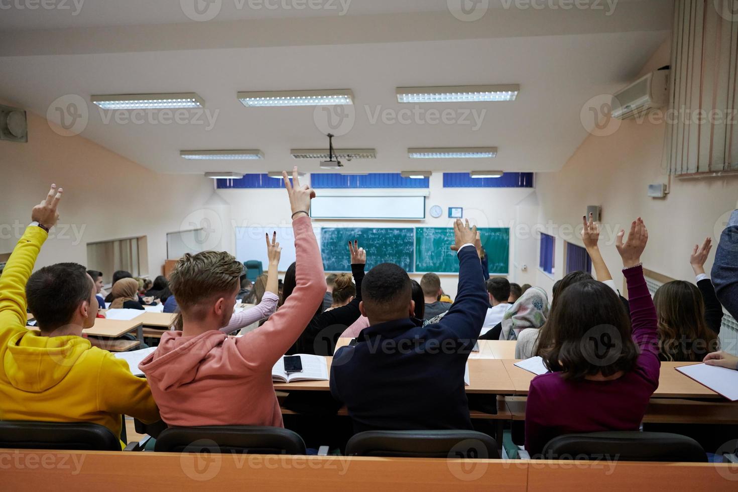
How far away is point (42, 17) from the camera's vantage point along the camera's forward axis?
12.1 feet

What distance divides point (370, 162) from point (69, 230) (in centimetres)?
464

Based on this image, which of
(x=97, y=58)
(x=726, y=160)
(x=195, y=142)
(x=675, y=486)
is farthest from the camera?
(x=195, y=142)

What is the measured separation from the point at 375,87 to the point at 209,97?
6.30 ft

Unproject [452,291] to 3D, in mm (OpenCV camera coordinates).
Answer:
(1916, 1048, 9742)

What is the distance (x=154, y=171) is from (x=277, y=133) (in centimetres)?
340

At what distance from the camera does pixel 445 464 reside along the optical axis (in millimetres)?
1176

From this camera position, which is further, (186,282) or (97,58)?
(97,58)

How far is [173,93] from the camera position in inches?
178

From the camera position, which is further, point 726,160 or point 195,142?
point 195,142

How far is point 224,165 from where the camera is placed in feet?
25.2

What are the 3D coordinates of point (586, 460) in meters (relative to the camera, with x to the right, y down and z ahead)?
(0.60, 0.59, 1.17)

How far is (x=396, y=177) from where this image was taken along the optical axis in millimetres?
9648

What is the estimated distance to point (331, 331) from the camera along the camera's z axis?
224cm

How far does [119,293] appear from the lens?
4832 mm

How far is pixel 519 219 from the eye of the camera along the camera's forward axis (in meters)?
9.49

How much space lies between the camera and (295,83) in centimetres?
434

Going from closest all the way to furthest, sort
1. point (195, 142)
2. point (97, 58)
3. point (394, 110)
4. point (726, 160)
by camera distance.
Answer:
point (726, 160) < point (97, 58) < point (394, 110) < point (195, 142)

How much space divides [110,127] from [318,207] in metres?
4.78

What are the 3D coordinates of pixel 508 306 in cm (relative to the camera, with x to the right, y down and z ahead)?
(116, 51, 351)

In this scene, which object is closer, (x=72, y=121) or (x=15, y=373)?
(x=15, y=373)

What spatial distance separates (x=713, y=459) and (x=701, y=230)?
6.13ft

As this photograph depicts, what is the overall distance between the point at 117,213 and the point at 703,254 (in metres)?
7.70
